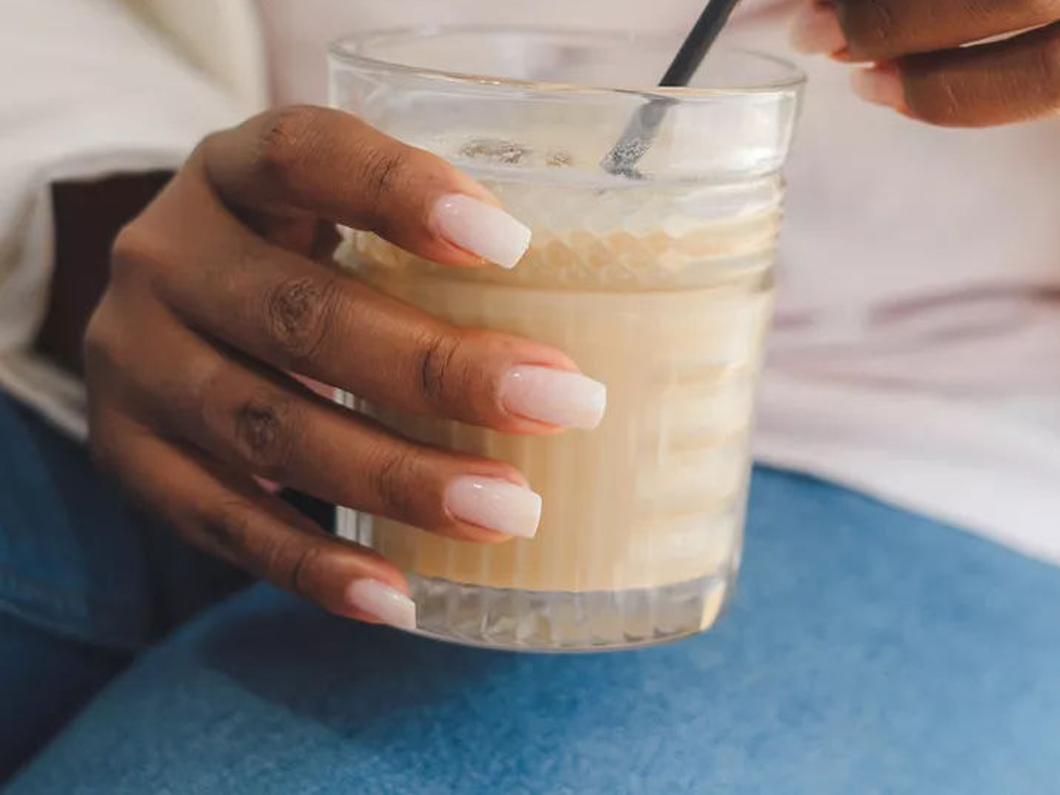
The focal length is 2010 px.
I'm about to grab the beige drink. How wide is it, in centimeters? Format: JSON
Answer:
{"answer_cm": 9.5}
